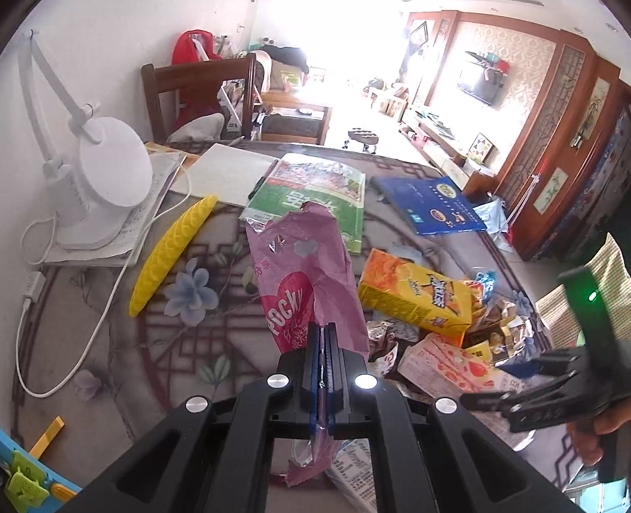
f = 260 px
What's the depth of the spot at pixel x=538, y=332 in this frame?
33.8 cm
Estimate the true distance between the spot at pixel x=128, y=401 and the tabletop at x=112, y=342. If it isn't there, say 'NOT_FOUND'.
7.3 cm
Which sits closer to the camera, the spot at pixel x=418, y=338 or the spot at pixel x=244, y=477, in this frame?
the spot at pixel x=244, y=477
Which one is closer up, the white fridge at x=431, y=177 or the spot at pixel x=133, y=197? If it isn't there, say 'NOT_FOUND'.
NOT_FOUND
